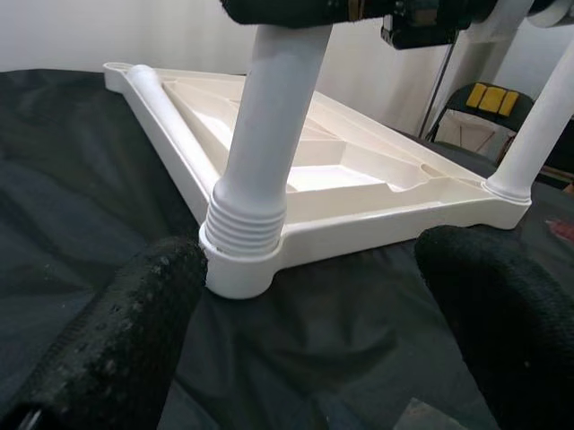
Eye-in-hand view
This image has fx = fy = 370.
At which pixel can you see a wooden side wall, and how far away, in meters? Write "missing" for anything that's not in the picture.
missing
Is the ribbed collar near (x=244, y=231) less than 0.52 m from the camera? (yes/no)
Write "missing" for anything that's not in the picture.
yes
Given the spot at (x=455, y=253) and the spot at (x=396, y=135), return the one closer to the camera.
the spot at (x=455, y=253)
